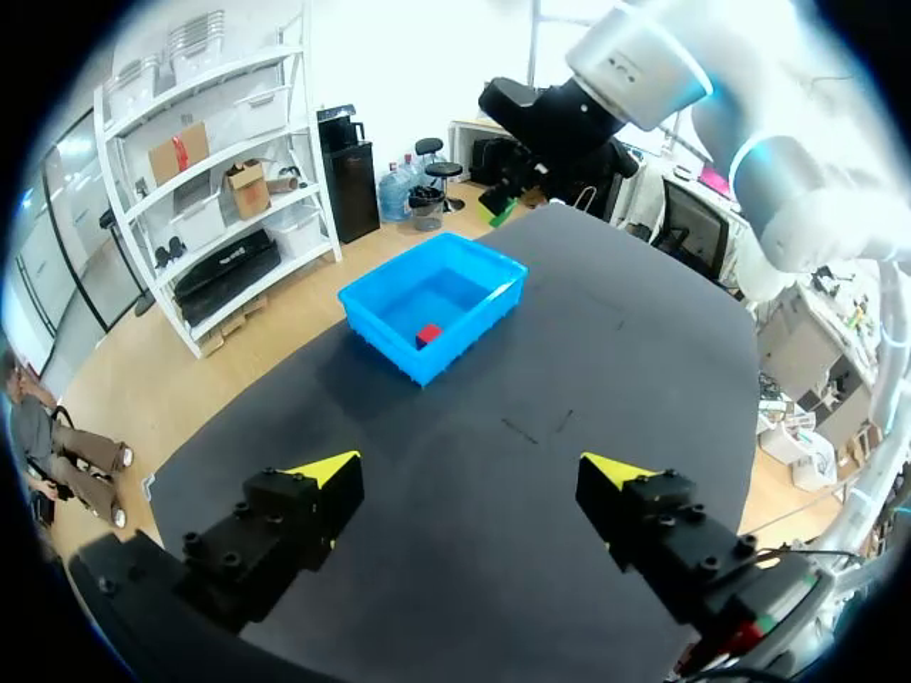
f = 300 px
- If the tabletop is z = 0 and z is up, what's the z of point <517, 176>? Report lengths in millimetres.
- 243 millimeters
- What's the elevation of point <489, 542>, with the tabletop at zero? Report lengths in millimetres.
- 0 millimeters
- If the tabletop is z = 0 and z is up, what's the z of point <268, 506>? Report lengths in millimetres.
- 238 millimeters
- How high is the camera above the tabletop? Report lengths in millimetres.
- 316 millimeters
